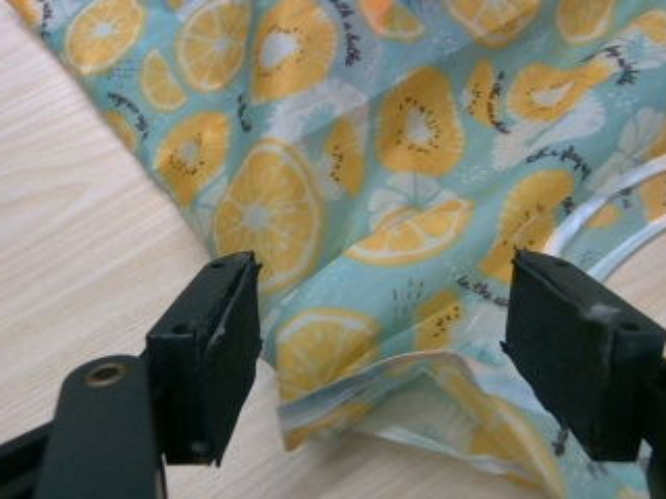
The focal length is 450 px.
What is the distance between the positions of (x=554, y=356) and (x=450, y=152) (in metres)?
0.14

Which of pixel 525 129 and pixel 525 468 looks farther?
pixel 525 129

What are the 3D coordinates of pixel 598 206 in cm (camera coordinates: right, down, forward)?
(12.3, -2.0, 20.3)

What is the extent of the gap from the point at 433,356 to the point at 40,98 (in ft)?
0.79

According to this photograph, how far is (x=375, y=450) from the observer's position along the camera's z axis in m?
0.16

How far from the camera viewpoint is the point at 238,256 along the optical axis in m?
0.10

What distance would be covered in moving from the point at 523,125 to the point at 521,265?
142 mm

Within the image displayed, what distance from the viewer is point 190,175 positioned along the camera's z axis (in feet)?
0.68

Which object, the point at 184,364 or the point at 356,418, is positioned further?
the point at 356,418

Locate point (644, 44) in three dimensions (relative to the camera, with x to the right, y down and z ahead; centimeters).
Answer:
(15.7, -10.4, 22.1)

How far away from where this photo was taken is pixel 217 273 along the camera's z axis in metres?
0.09

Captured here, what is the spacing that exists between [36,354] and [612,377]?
0.20m

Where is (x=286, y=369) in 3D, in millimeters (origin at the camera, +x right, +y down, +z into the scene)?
(-16, 40, 151)

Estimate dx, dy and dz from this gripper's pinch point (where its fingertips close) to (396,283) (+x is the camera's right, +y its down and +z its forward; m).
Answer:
(0.010, 0.005, 0.055)

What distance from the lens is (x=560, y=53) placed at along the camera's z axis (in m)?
0.22

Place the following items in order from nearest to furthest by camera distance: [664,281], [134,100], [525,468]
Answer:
[525,468]
[664,281]
[134,100]

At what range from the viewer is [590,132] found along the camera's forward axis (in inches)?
7.99

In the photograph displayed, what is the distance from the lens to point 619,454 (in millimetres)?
71

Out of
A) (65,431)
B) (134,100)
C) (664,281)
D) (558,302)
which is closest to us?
(65,431)

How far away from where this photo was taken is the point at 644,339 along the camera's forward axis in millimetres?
66

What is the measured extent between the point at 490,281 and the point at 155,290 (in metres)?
0.14

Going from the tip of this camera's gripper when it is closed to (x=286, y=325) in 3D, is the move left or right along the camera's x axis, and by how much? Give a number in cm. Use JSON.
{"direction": "left", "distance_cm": 3.0}

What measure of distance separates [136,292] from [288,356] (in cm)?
8.3

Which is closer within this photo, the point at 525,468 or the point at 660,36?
the point at 525,468

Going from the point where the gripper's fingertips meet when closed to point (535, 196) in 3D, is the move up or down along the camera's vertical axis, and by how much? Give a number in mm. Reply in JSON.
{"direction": "up", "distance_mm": 31}

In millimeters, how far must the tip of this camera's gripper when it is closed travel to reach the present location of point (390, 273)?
57

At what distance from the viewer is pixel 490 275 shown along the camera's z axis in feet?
0.60
